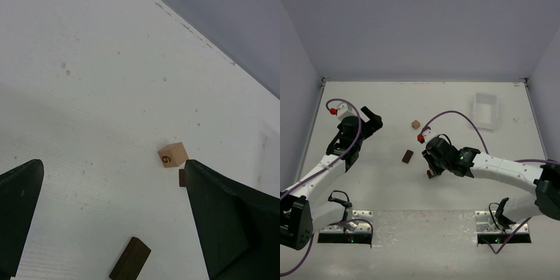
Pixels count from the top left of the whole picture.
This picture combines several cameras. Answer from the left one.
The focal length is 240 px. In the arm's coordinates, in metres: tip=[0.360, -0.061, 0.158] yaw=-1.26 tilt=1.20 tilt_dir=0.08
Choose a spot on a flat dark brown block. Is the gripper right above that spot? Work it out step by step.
Flat dark brown block: at (130, 258)
Spot straight below the gripper: (47, 191)
Gap right in the image ~ 0.113 m
Gap up in the image ~ -0.084 m
Image right, in the arm's axes = (cos(yaw), sin(yaw)) = (cos(-1.26), sin(-1.26)) = (0.306, -0.952)
Image up, in the arm's axes = (-sin(yaw), cos(yaw)) = (0.952, 0.306)
Move = gap right * image right + gap up * image up = 0.113 * (0.306, -0.952) + (-0.084) * (0.952, 0.306) = (-0.045, -0.133) m
Target = tip + move = (0.360, -0.061) + (-0.045, -0.133) = (0.315, -0.194) m
Length of the move = sqrt((-0.045)**2 + (-0.133)**2) = 0.140 m
Lined up (within 0.02 m)? 0.140 >= 0.02, so no
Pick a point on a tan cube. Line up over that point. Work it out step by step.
Tan cube: at (173, 154)
Spot straight below the gripper: (47, 191)
Gap right in the image ~ 0.177 m
Gap up in the image ~ 0.060 m
Image right, in the arm's axes = (cos(yaw), sin(yaw)) = (cos(-1.26), sin(-1.26)) = (0.306, -0.952)
Image up, in the arm's axes = (-sin(yaw), cos(yaw)) = (0.952, 0.306)
Move = gap right * image right + gap up * image up = 0.177 * (0.306, -0.952) + 0.060 * (0.952, 0.306) = (0.111, -0.150) m
Target = tip + move = (0.360, -0.061) + (0.111, -0.150) = (0.471, -0.211) m
Length of the move = sqrt(0.111**2 + (-0.150)**2) = 0.187 m
Lined up already (within 0.02 m)? 0.187 >= 0.02, so no
